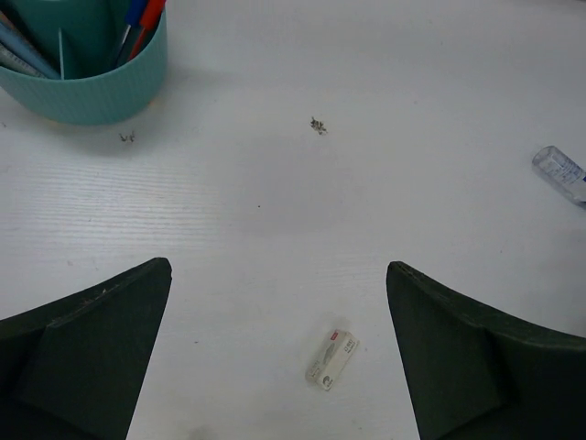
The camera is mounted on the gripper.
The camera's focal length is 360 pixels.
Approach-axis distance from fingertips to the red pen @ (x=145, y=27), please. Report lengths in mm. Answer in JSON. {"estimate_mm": 211}
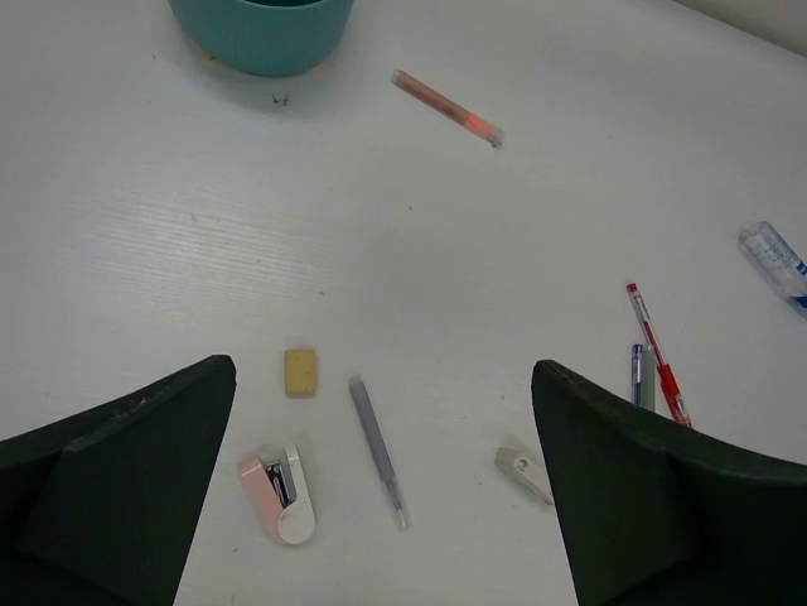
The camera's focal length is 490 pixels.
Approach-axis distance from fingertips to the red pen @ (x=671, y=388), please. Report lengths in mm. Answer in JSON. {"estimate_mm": 159}
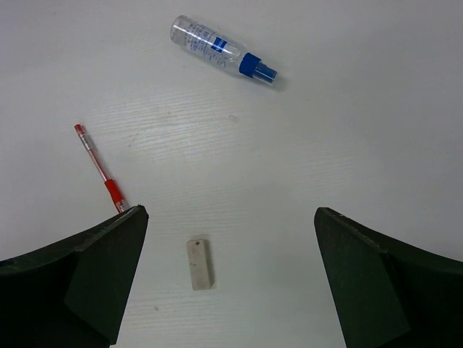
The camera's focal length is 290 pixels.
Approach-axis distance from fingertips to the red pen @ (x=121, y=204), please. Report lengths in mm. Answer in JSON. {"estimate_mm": 110}
